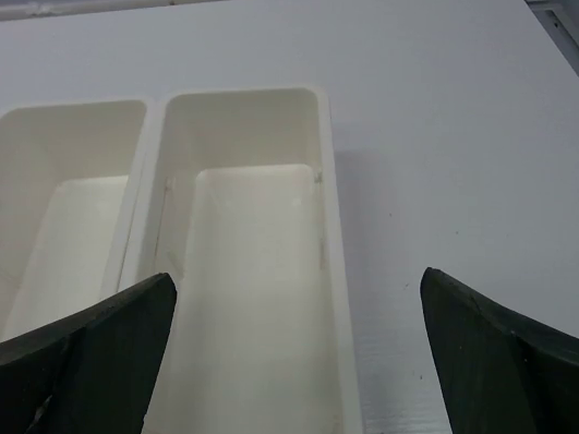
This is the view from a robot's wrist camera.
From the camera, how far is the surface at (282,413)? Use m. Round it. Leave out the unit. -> 0.20
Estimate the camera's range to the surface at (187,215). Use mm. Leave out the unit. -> 271
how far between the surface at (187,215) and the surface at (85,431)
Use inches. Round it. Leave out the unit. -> 7
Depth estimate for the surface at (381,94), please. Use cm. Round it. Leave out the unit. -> 33
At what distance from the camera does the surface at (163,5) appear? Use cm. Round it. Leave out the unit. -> 46
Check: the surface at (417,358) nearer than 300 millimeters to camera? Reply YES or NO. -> YES
